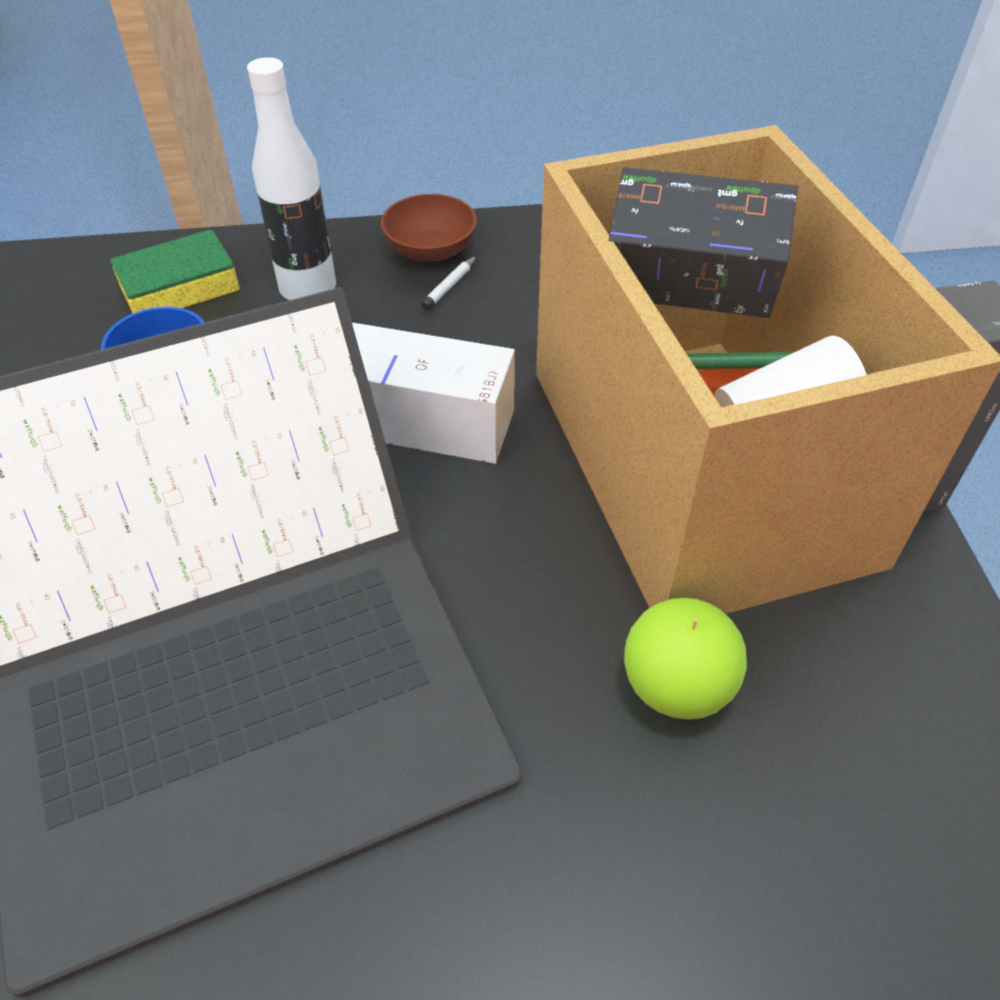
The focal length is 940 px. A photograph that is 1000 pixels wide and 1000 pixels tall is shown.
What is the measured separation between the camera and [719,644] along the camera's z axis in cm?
62.1

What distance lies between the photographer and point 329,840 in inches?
23.60

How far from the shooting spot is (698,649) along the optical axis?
24.28 inches

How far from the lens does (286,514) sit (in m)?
0.717

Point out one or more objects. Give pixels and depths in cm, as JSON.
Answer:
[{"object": "box", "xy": [705, 239], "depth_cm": 65.5}, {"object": "bowl", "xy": [429, 226], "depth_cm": 104.5}]

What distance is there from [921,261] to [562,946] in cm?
211.2

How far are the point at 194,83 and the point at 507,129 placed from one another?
98.9 centimetres

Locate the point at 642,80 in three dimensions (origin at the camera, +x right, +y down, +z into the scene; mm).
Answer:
(430, -1265, 2831)

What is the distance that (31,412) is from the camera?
0.640m

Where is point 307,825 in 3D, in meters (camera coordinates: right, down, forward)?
(-0.124, 0.210, 0.606)

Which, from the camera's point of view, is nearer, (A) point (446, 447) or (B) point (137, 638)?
(B) point (137, 638)

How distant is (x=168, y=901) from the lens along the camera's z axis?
0.575 meters

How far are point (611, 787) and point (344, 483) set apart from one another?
0.299 m

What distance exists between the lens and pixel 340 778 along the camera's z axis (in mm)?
626

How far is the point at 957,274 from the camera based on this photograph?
2213 mm

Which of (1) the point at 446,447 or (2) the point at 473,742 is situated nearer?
(2) the point at 473,742

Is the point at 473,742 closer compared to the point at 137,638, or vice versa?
the point at 473,742

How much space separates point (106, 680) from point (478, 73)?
2.623 meters
